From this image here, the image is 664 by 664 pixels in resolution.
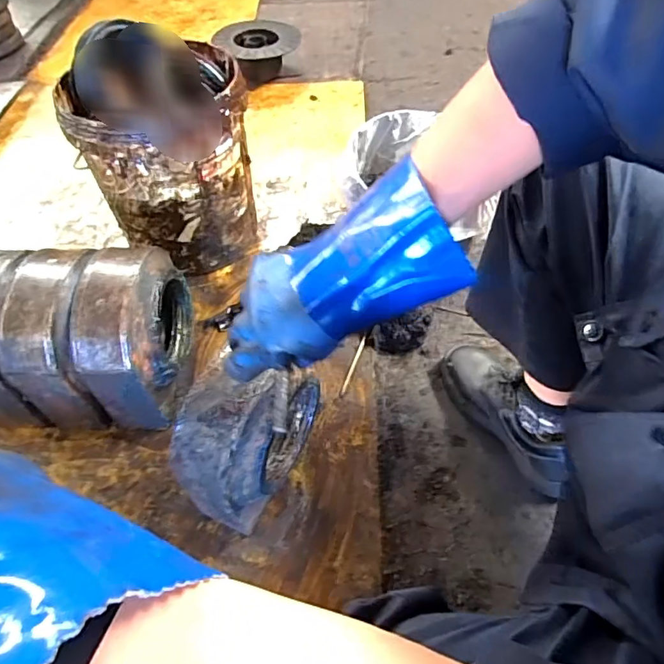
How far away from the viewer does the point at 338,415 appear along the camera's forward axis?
819 mm

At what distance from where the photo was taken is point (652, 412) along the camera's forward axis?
11.36 inches

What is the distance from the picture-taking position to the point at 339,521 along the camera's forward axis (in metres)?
0.723

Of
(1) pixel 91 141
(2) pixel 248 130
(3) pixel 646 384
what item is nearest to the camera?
(3) pixel 646 384

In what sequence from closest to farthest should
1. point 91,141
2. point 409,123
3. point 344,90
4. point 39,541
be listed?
point 39,541, point 91,141, point 409,123, point 344,90

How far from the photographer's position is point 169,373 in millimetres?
732

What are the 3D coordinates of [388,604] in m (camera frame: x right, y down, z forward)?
(0.035, 0.167, 0.314)

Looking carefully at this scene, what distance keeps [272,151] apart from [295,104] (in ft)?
0.814

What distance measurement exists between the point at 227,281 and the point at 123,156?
311 millimetres

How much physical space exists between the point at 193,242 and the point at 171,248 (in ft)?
0.143

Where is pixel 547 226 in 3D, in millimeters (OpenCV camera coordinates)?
(218, -107, 501)

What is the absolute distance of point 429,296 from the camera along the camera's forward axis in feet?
1.167

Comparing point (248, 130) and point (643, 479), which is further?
point (248, 130)

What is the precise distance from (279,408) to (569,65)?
0.434 metres

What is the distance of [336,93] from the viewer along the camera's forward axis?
4.897 ft

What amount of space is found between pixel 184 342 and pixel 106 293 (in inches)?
7.36

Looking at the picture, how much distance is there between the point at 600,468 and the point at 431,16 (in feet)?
6.805

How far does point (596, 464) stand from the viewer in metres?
0.284

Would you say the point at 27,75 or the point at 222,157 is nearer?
the point at 222,157

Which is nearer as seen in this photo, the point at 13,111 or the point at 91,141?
the point at 91,141

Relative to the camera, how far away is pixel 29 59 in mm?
1570

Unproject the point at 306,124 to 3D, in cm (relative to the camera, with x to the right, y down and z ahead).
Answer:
(-7.1, -58.2, 136.7)

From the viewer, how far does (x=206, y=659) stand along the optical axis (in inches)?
6.71
